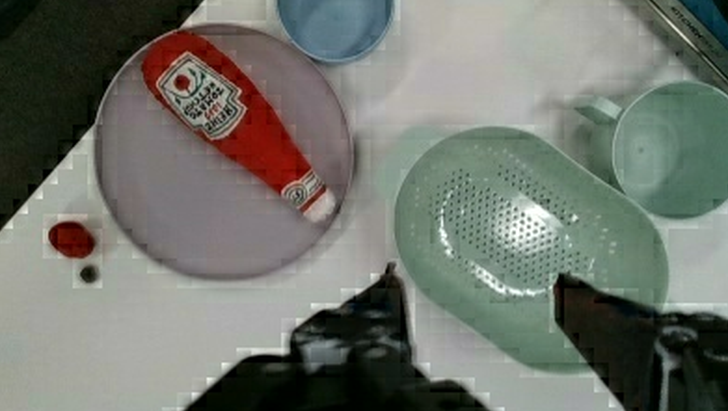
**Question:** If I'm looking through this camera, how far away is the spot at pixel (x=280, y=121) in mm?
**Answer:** I'd estimate 538mm.

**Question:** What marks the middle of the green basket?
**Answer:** Many small round holes

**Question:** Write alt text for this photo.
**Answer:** A robot gripper hovers over a white table with a red plush-looking bottle on a plate, a green strainer, a cup and a blue bowl.

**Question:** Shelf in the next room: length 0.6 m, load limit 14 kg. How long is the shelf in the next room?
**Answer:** The shelf in the next room is 0.6 m long.

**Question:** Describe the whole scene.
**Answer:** Seen from above, a white surface holds a greyish-purple plate with a red ketchup bottle on it, a pale green strainer, a green cup and a blue bowl. A small red object and a tiny dark one lie to the left of the strainer, near the plate. Two black gripper fingers reach in from the bottom edge.

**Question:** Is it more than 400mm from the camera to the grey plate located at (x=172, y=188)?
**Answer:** yes

